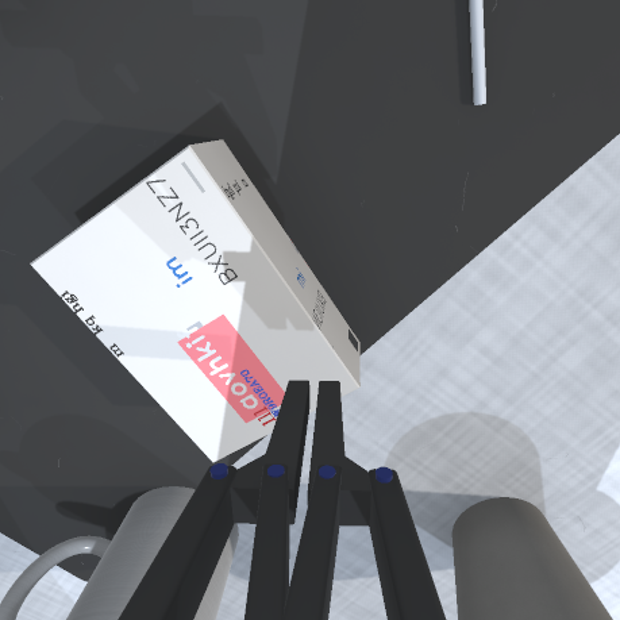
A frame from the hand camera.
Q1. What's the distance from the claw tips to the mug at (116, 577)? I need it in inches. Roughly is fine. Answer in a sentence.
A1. The mug at (116, 577) is located 7 in from the end effector's fingertips.

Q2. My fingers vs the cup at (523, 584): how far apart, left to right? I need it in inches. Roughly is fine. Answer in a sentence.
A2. The left-right offset of the cup at (523, 584) with respect to the end effector is 4 in right.

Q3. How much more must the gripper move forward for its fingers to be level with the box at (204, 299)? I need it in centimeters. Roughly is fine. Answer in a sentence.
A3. The forward offset of the box at (204, 299) from the gripper's fingertips along the gripper's axis is 3 cm.

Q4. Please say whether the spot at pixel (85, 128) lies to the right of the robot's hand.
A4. No

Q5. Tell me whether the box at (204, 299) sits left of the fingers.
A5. Yes

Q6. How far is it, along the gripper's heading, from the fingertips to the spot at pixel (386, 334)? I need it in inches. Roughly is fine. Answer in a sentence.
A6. Along the tool axis, the spot at pixel (386, 334) sits beyond the tool tip by 3 in.

